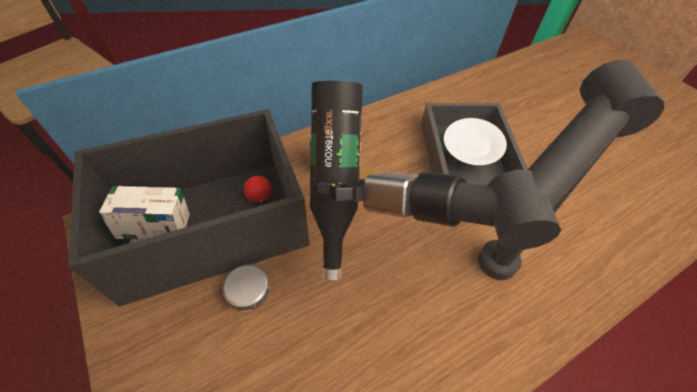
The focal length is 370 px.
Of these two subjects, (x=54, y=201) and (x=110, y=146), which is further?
(x=54, y=201)

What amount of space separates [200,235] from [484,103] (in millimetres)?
779

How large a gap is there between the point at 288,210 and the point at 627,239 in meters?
0.759

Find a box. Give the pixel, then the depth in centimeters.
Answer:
(144,211), 64.0 centimeters

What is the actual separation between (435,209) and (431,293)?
35.5cm

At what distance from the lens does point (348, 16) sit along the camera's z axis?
48.12 inches

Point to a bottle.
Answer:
(334, 162)

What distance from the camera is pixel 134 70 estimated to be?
3.266 feet

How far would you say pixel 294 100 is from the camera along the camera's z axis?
136.0cm

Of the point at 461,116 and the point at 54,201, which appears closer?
the point at 461,116

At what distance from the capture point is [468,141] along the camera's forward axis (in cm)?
91.9

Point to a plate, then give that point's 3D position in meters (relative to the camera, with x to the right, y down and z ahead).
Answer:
(475, 141), at (0.317, -0.135, 0.918)

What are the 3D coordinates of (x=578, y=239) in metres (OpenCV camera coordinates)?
(0.517, 0.099, 0.828)

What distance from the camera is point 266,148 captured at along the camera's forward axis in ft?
2.869

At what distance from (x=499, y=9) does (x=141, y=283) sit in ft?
5.506

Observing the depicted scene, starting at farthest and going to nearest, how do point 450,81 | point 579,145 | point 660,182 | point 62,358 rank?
point 62,358 → point 450,81 → point 660,182 → point 579,145

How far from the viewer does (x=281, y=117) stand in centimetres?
138.4

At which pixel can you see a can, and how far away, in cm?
[246, 288], 69.8 cm

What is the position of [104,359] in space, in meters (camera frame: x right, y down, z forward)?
(-0.428, 0.288, 0.647)

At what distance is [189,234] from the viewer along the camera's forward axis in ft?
2.021

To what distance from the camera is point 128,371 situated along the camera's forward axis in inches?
25.09
